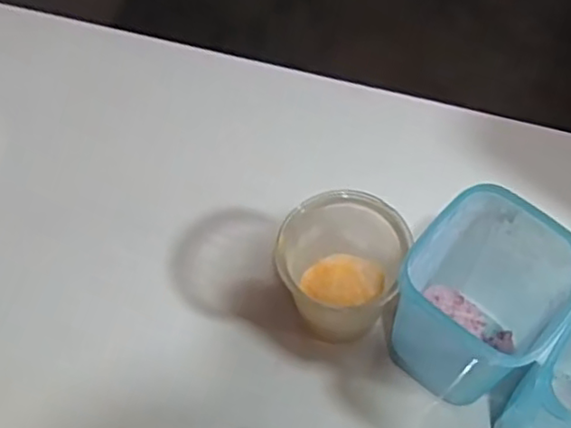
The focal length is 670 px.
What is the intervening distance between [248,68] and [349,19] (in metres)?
1.412

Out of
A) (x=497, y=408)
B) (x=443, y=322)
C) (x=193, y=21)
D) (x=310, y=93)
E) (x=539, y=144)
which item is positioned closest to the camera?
(x=443, y=322)

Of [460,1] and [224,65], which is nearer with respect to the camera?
[224,65]

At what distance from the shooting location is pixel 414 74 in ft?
6.583

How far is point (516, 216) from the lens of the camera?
1.347 ft

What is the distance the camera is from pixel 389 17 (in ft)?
6.550

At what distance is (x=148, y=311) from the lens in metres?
0.540

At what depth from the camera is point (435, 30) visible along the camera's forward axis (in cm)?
199.2

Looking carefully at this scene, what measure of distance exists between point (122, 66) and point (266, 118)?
0.473ft

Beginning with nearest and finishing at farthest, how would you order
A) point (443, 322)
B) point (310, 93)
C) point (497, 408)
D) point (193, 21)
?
point (443, 322) → point (497, 408) → point (310, 93) → point (193, 21)

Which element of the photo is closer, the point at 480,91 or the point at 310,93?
the point at 310,93

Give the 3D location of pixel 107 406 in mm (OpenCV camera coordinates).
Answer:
(-133, 146, 499)

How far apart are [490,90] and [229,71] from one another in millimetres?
1487

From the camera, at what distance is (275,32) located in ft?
6.359

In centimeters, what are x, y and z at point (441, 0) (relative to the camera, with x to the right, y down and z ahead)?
(45.3, -60.4, 198.3)

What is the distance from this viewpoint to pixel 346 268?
0.507m

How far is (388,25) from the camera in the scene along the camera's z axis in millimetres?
1996

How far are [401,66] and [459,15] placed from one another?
213 mm

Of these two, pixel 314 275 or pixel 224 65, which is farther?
pixel 224 65

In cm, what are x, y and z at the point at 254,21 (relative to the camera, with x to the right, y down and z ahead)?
(-7.8, -51.4, 191.5)

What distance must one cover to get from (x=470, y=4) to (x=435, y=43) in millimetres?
143

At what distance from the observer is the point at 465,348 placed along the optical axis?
39.1 cm

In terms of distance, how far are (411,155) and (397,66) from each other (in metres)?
1.493
